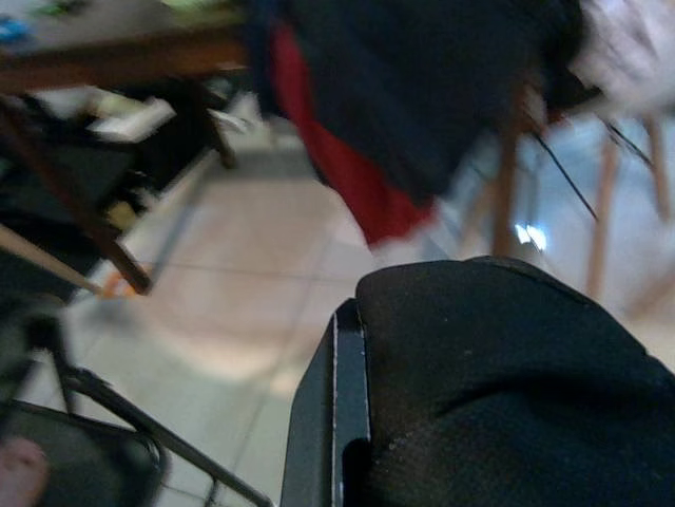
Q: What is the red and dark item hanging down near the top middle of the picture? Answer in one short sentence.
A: It is a piece of cloth.
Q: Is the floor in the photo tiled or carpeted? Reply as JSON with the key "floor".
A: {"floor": "tiled"}
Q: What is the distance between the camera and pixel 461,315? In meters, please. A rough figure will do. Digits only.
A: 0.08
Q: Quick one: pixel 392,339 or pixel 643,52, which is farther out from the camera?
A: pixel 643,52
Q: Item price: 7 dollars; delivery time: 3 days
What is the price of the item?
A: 7 dollars
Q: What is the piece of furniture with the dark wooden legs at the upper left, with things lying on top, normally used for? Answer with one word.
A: Holding
